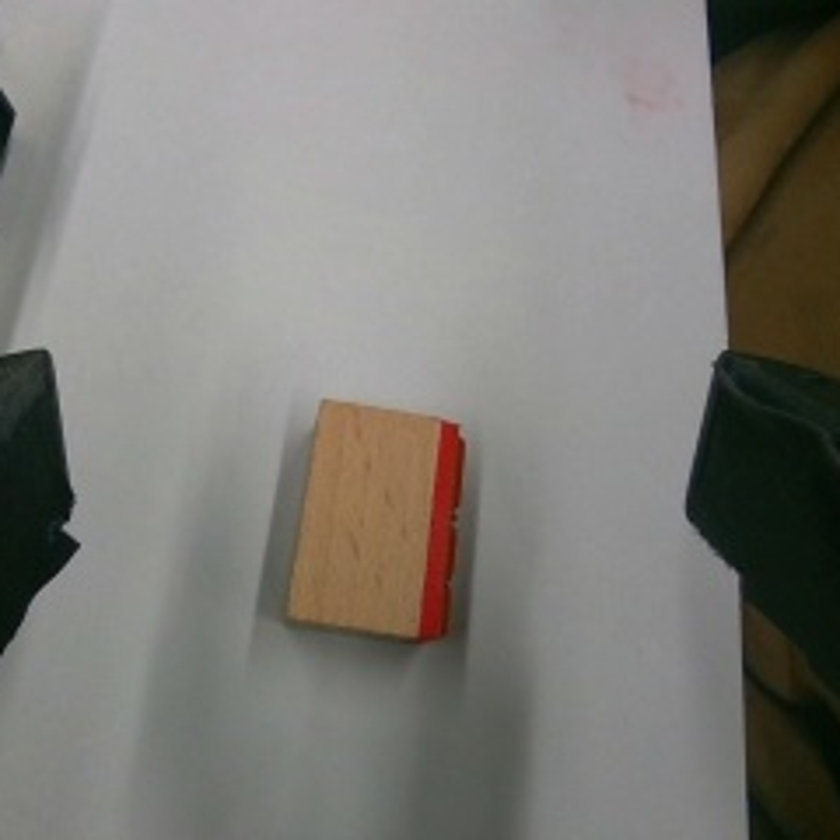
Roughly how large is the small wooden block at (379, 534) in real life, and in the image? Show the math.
Real size ≈ 3.4 cm
Edges: (364, 633), (399, 415)
Size in the image = sqrt((399 - 364)^2 + (633 - 415)^2) = 221 px
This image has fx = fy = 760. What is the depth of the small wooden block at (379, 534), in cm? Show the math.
Distance from the camera = focal length * real size / size in the image = 760 * 3.4 / 221 = 11.7 cm
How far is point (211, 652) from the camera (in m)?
0.121
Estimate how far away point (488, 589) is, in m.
0.128
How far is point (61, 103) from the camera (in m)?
0.154
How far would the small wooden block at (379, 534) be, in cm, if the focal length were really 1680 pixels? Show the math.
Distance from the camera = focal length * real size / size in the image = 1680 * 3.4 / 221 = 25.8 cm
